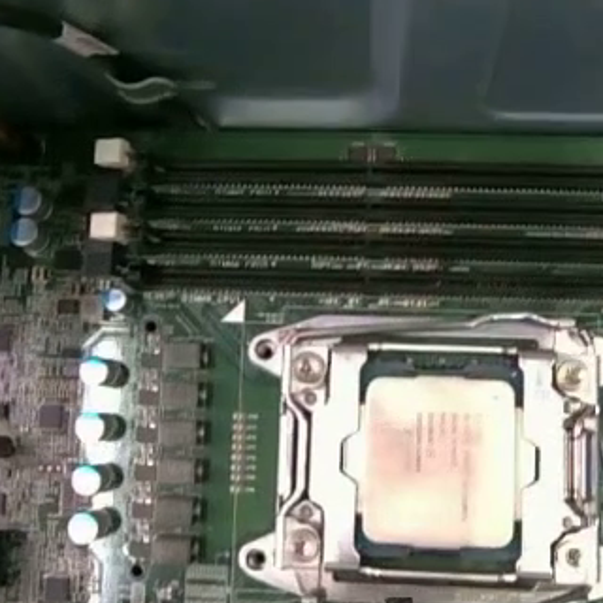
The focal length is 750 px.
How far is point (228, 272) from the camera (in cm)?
20.4
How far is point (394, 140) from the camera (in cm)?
21.0
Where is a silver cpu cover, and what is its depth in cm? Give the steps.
Pixel: (438, 477)
Opposite edges: (279, 461), (598, 461)
Size in pixels = 598 - 279 = 319 px
Actual size ≈ 8.2 cm
Depth = focal length · actual size / size in pixels = 750 · 8.2 / 319 = 19.3 cm
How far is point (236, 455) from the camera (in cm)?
20.1
